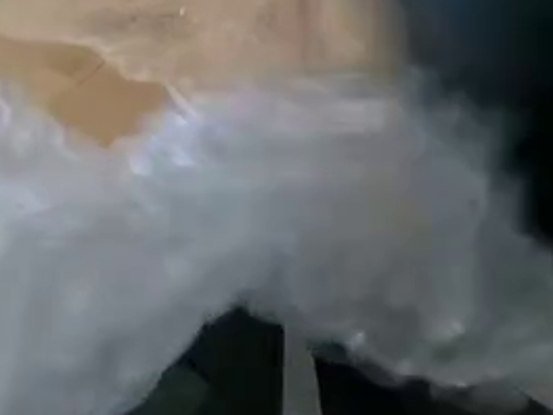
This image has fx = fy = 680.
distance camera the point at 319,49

30.4 cm

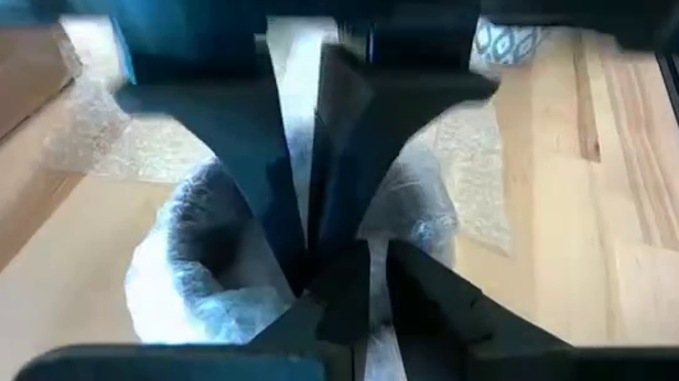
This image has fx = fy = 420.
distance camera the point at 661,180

27.7 cm

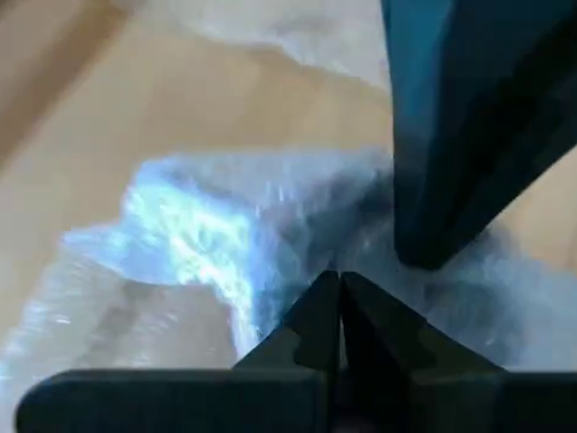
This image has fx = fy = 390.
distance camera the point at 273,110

23.9 cm

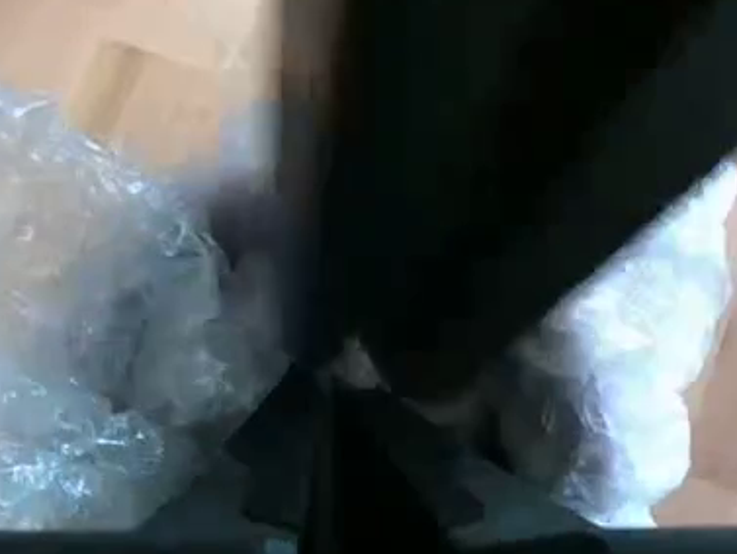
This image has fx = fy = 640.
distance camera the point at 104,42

15.0 cm

